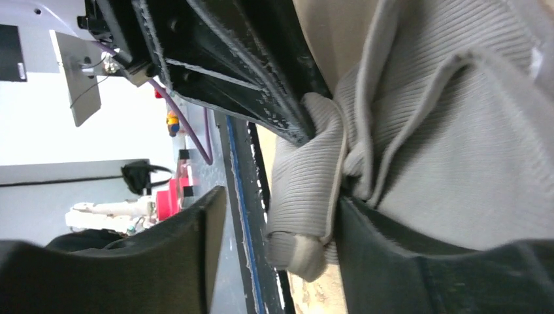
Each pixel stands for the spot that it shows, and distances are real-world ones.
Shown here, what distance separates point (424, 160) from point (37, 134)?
117.15 inches

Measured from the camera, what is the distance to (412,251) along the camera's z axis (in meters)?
0.066

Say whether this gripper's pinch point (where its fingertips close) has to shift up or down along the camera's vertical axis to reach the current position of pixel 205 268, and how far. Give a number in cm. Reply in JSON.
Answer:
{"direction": "down", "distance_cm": 2.8}

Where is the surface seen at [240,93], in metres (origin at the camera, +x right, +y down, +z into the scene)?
(-0.021, -0.033, 0.139)

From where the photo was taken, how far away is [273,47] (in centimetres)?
13.5

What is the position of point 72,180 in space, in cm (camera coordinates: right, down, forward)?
(-187.5, 17.0, 250.3)

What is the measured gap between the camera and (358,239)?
0.345ft

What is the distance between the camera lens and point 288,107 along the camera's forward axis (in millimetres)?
126

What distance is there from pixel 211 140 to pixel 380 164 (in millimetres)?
383

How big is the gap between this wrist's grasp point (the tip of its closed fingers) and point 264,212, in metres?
0.126

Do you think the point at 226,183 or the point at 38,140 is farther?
the point at 38,140

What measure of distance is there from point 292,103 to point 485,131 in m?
0.072

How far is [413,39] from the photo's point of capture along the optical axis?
0.348ft

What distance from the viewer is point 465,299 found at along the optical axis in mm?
50

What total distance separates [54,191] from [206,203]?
3030 mm

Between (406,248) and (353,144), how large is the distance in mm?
63

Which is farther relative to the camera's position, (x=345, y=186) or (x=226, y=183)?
(x=226, y=183)

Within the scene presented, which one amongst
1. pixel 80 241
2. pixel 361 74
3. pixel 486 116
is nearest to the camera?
pixel 486 116

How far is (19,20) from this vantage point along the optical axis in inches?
11.40

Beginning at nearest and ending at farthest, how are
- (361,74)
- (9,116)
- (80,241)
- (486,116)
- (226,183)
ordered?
1. (486,116)
2. (361,74)
3. (226,183)
4. (80,241)
5. (9,116)

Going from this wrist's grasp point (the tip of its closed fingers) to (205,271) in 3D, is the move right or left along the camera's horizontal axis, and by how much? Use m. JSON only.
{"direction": "left", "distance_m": 0.030}

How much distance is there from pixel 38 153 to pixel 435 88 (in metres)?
2.950

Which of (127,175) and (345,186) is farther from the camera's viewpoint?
(127,175)

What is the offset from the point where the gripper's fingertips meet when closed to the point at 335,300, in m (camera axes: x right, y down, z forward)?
(0.034, 0.069, 0.022)

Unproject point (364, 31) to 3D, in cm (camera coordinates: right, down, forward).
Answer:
(3.8, -6.1, 13.1)

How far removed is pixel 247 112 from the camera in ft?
0.475

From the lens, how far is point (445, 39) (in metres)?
0.095
